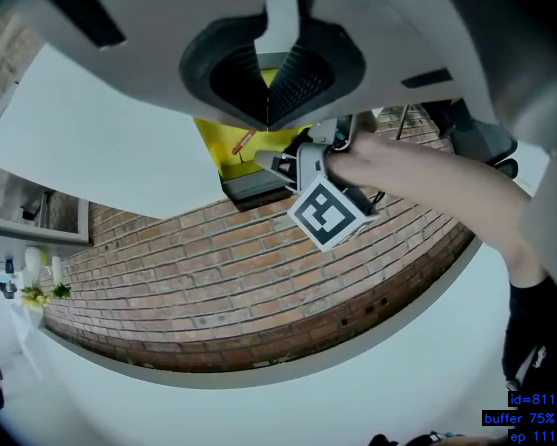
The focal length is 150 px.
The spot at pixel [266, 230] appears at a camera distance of 567 millimetres.
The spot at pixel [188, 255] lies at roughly 543 millimetres from the camera.
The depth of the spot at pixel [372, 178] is 139 millimetres.
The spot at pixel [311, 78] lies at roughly 55 millimetres from the camera.
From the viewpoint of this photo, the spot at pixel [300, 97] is 64 millimetres away.
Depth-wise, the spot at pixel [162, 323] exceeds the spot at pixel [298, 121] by 419 millimetres.
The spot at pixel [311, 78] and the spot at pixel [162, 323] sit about 867 millimetres from each other.
